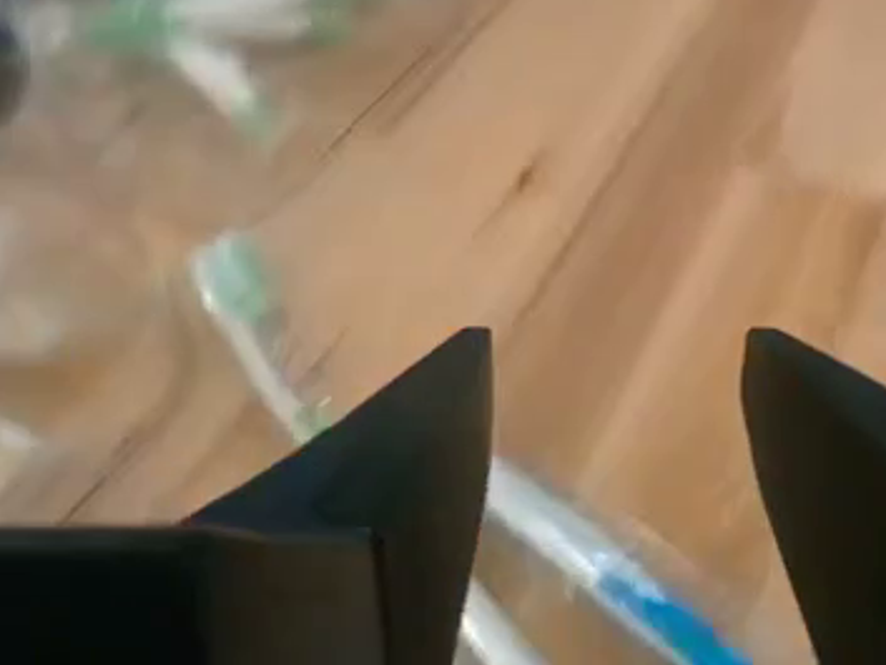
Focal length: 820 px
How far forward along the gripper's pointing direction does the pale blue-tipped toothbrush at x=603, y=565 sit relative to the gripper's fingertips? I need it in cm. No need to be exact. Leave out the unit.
4
